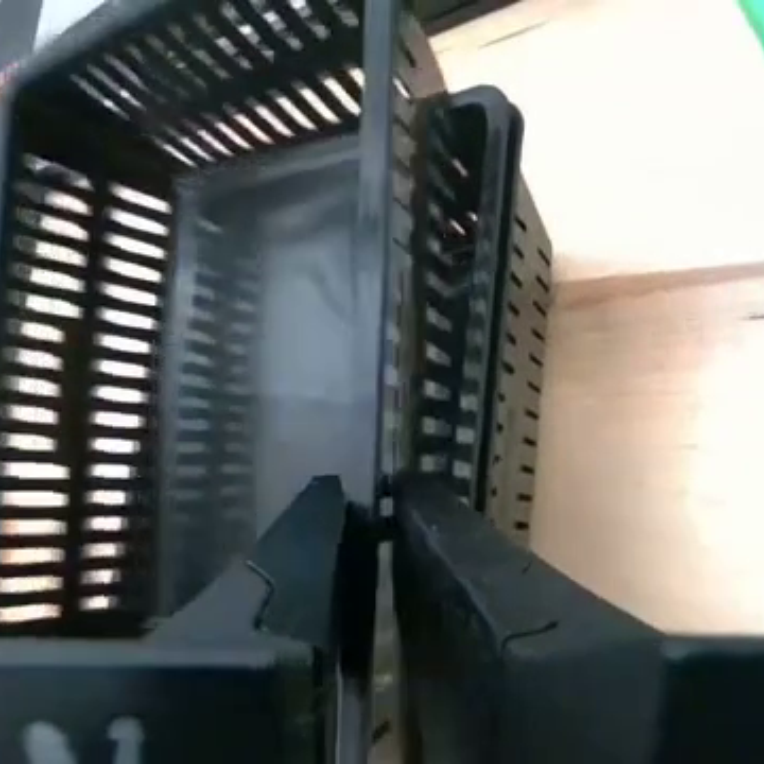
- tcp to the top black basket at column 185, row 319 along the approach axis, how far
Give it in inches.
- About 3.8 inches
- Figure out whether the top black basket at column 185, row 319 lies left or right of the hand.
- Left
